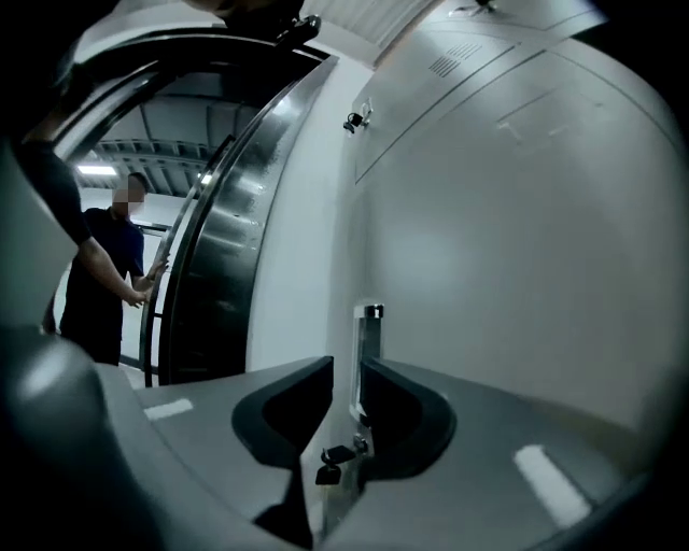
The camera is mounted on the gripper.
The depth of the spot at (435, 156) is 135 millimeters.
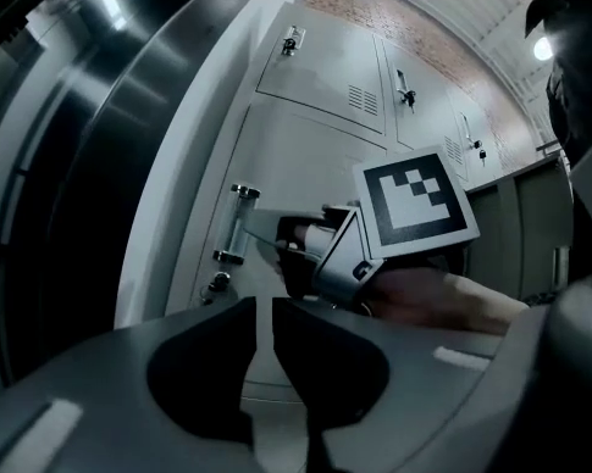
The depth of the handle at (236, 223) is 249 millimeters.
